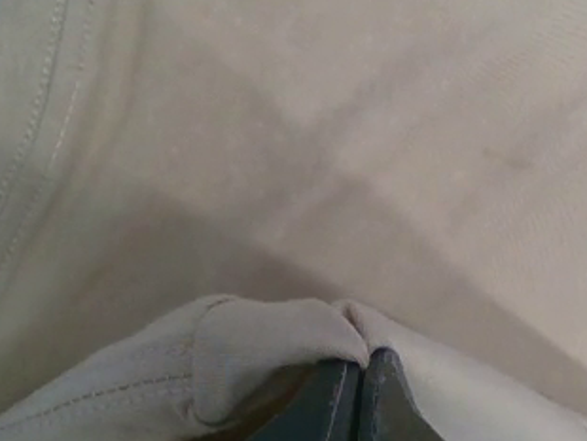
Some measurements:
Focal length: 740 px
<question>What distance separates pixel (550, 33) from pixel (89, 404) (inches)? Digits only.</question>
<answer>8</answer>
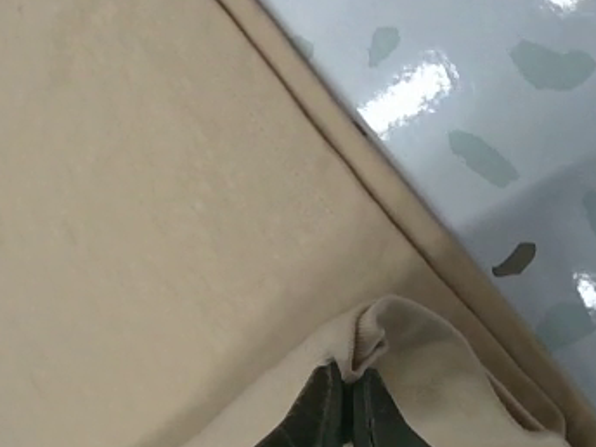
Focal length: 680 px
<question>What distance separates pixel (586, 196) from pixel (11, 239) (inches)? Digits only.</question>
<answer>9</answer>
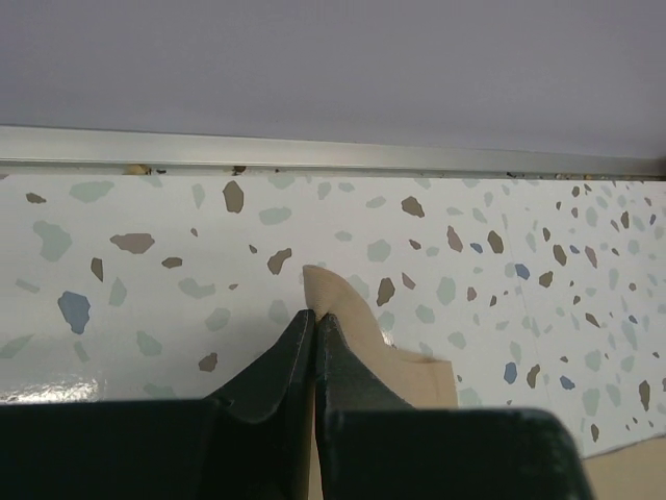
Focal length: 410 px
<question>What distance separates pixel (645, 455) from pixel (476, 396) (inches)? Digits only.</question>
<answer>7</answer>
